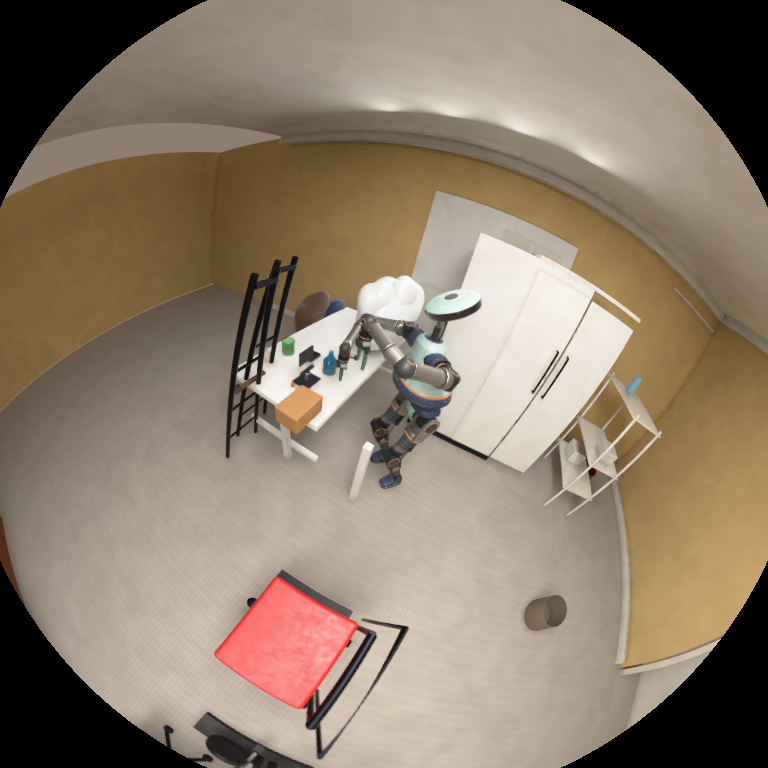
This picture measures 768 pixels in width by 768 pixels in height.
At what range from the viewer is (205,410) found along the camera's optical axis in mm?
2066

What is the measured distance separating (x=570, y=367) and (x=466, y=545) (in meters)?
1.618

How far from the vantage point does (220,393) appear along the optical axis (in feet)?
7.485

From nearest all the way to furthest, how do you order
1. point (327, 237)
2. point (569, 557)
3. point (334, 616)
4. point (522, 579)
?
point (334, 616) < point (522, 579) < point (569, 557) < point (327, 237)

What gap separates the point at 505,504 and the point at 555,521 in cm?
67.0

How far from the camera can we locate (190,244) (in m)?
3.370

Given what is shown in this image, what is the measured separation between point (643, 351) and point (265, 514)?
409.0 centimetres

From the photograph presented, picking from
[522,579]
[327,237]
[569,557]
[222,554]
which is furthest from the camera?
[327,237]

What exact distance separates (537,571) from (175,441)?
339.2 centimetres

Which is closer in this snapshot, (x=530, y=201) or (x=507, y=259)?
(x=507, y=259)

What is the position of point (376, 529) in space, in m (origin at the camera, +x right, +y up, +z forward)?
(-0.055, -1.076, 1.674)

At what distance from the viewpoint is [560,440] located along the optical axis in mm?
2361

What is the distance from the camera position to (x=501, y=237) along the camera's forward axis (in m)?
2.072

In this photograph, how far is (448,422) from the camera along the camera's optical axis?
2400 millimetres

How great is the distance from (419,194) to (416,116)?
37.17 inches

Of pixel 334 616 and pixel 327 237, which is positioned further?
pixel 327 237

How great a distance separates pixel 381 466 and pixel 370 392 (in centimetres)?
95.8

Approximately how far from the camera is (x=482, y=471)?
7.556 feet

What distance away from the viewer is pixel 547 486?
227.3 centimetres

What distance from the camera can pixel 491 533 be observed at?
178.1 cm

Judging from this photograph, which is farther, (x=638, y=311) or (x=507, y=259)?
(x=638, y=311)

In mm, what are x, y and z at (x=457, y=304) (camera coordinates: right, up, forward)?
(331, 358, 1076)

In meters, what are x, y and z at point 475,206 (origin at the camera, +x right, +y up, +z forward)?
(0.919, 1.782, 2.012)
